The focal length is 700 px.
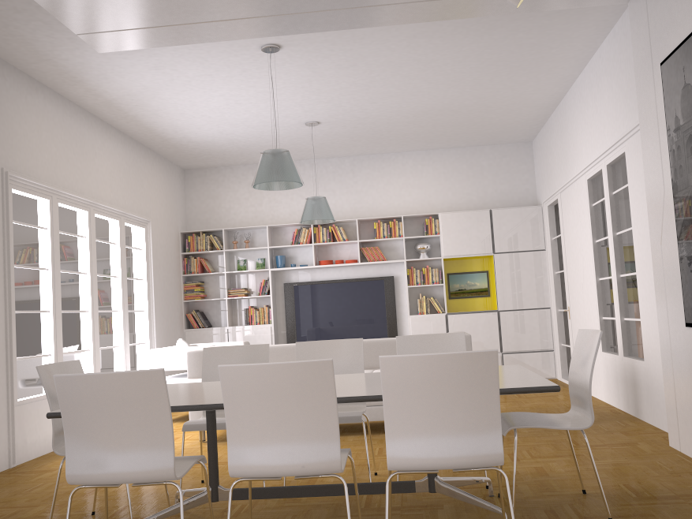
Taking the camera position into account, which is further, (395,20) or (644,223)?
(644,223)

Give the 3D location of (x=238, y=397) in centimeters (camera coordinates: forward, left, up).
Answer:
(288, 44, -57)

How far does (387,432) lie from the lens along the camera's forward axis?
2857 millimetres

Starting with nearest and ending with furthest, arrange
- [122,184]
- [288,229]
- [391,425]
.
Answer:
[391,425] < [122,184] < [288,229]

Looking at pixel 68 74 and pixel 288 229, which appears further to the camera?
pixel 288 229

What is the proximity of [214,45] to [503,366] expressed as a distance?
12.4ft

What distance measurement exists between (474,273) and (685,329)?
18.9 ft

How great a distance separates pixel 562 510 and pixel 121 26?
174 inches

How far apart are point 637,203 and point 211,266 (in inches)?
262

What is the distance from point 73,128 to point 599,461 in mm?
5966

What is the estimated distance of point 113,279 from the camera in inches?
323

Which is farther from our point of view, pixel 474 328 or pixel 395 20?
pixel 474 328

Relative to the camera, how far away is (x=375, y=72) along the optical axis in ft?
23.2

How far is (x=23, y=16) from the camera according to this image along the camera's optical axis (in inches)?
210

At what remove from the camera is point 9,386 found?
19.3 ft

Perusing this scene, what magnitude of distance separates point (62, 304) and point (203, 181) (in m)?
4.32

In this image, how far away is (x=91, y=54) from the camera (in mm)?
6151

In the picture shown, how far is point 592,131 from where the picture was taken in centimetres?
712

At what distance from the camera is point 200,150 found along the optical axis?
9.80 m

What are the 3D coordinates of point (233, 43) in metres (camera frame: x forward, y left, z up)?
(6.10, 0.97, 1.88)

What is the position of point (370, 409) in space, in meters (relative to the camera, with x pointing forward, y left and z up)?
(6.29, -0.22, -1.35)

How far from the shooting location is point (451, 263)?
10389 millimetres

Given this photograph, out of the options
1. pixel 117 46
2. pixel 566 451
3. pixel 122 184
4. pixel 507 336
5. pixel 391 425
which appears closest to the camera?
pixel 391 425
